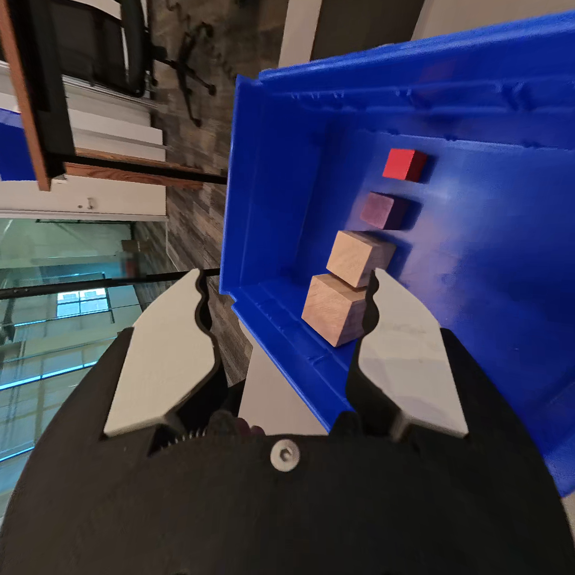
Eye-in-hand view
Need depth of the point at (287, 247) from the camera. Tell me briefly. Close to 31.2 centimetres.
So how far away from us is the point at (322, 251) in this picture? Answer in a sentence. Its depth is about 28.8 centimetres.
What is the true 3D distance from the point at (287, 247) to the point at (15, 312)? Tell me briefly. 667.2 centimetres
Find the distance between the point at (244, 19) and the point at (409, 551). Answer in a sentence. They're about 227.6 centimetres apart.
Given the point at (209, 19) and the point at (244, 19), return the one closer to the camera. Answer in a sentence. The nearer one is the point at (244, 19).
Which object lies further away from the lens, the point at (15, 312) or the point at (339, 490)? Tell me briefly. The point at (15, 312), I'd say.
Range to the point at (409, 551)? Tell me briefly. 3.8 centimetres from the camera.
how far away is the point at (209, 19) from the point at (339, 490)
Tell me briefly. Around 282.1 centimetres.
